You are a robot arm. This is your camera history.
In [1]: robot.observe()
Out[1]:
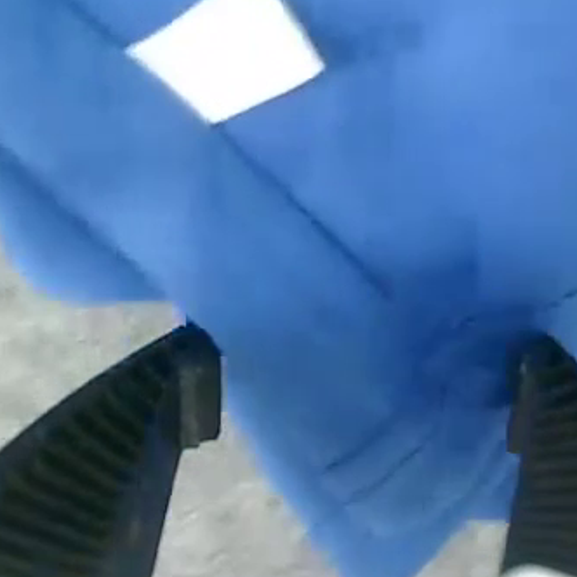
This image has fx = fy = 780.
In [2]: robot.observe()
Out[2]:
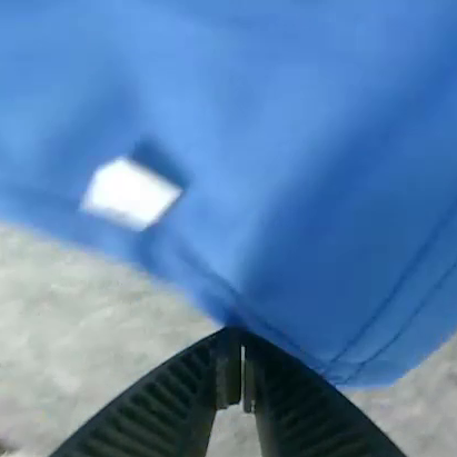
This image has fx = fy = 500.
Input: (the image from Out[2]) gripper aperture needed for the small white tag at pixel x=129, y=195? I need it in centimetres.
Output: 1.7
